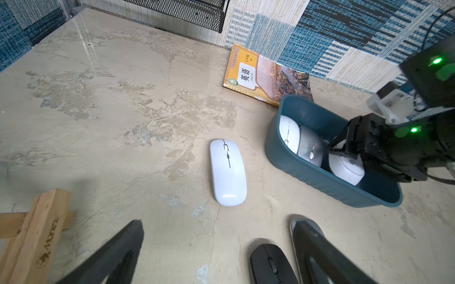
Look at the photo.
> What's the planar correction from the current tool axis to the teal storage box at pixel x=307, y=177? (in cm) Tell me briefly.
Shift 16 centimetres right and 10 centimetres down.
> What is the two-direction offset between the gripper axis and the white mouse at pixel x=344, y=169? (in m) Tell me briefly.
Move the gripper 0.23 metres right and 0.09 metres down.
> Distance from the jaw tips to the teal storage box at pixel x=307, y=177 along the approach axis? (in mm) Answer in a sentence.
Along the tool axis, the teal storage box at pixel x=307, y=177 sits beyond the tool tip by 164 millimetres.
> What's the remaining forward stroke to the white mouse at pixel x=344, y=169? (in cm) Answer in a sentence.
For the fingertips to be even with the white mouse at pixel x=344, y=169, the arm must advance 17 centimetres.
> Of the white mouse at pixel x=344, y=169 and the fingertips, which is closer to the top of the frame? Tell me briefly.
The white mouse at pixel x=344, y=169 is closer to the top edge than the fingertips.
